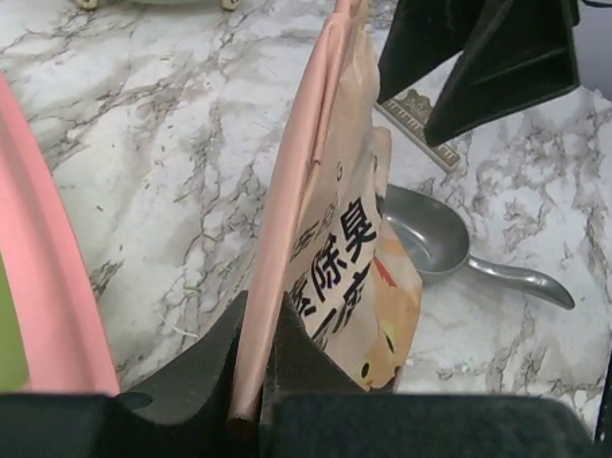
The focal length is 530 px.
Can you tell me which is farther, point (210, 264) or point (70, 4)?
point (70, 4)

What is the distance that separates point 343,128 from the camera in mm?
159

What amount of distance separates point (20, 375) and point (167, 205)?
0.170 m

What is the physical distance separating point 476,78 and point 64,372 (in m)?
0.251

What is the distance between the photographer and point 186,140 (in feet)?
1.570

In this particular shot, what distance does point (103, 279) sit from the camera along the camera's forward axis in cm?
38.4

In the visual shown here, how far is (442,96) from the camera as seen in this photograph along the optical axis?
27.9 cm

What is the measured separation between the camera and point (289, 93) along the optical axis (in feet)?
1.799

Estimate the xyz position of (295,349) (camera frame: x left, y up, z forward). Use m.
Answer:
(0.002, -0.022, 0.098)

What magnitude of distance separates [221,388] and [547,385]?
41.6cm

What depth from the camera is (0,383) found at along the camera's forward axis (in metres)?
0.321

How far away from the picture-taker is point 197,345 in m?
0.101

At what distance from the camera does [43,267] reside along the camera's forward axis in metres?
0.262

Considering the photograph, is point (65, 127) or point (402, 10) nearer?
point (402, 10)

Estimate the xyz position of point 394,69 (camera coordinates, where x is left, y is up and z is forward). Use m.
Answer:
(-0.057, 0.104, 0.349)

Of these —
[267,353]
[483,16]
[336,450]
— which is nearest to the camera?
[336,450]

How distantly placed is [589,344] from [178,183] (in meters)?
0.381

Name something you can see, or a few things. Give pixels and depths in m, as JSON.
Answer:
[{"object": "litter box", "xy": [46, 257], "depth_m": 0.267}]
